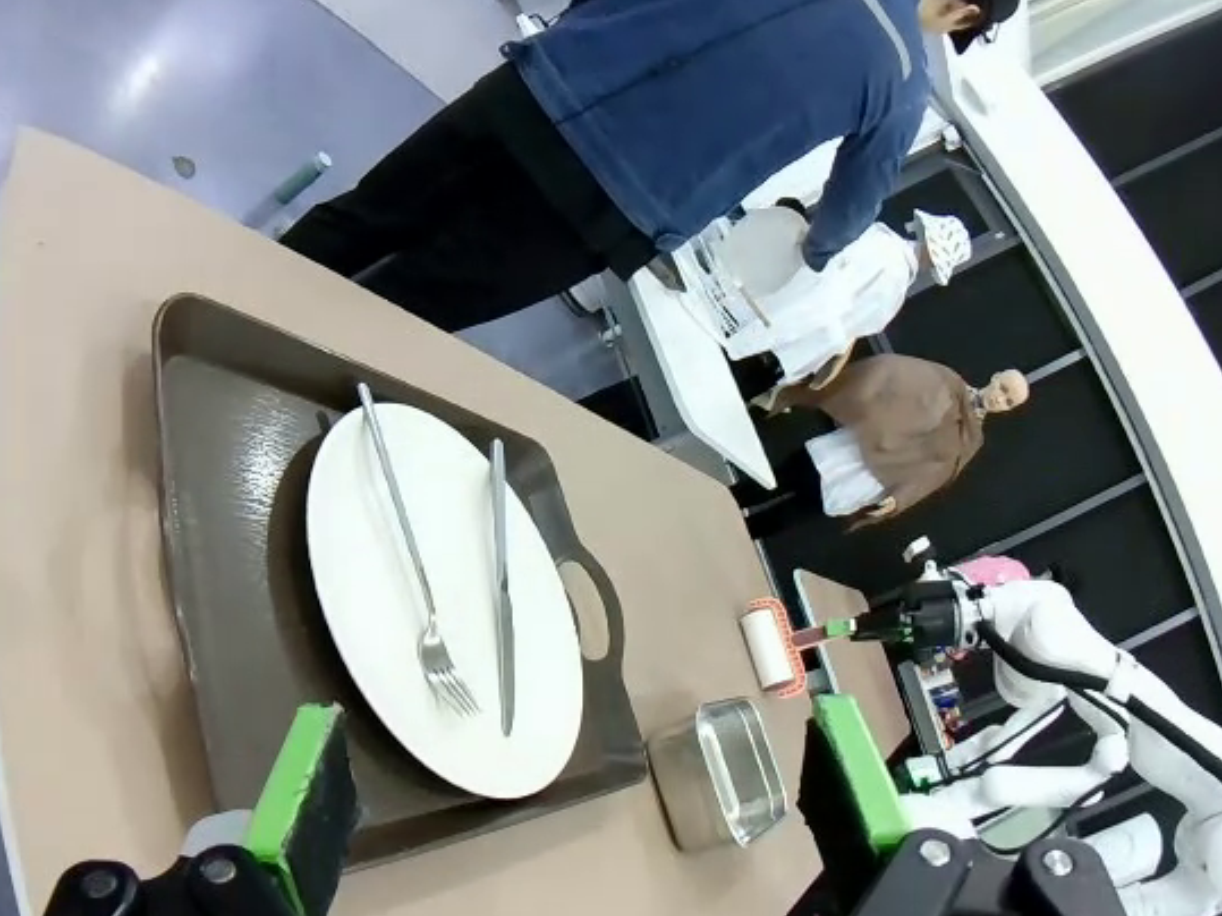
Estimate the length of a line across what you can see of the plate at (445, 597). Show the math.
Actual size: about 24.8 cm
Opposite edges: (356, 411), (530, 793)
Size in pixels = sqrt((530 - 356)^2 + (793 - 411)^2) = 420 px
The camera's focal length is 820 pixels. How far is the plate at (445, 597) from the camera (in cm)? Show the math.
Depth = focal length * actual size / size in pixels = 820 * 24.8 / 420 = 48.4 cm
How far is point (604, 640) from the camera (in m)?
0.690
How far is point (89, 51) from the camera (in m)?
1.507
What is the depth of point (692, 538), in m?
1.038
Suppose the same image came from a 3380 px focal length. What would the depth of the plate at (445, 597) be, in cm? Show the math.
Depth = focal length * actual size / size in pixels = 3380 * 24.8 / 420 = 199.6 cm
